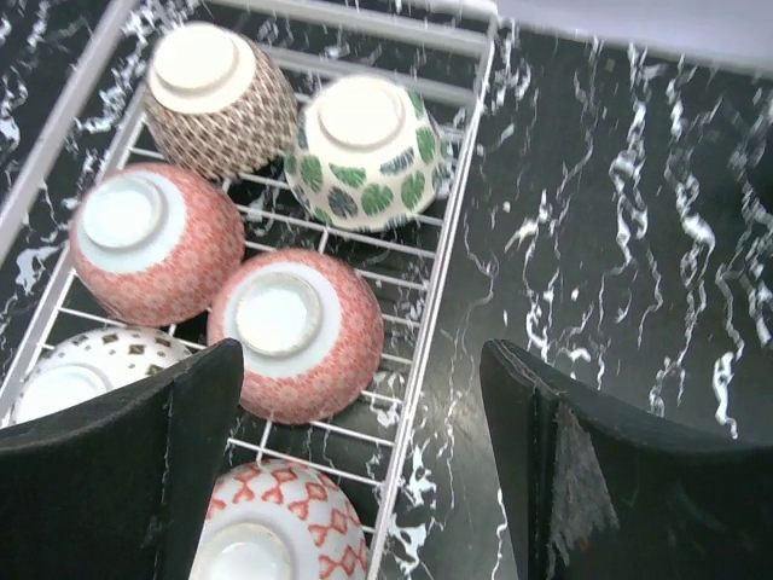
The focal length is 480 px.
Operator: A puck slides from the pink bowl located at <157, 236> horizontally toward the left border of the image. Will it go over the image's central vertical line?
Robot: no
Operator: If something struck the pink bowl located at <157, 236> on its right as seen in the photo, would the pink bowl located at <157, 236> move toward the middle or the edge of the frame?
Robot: the edge
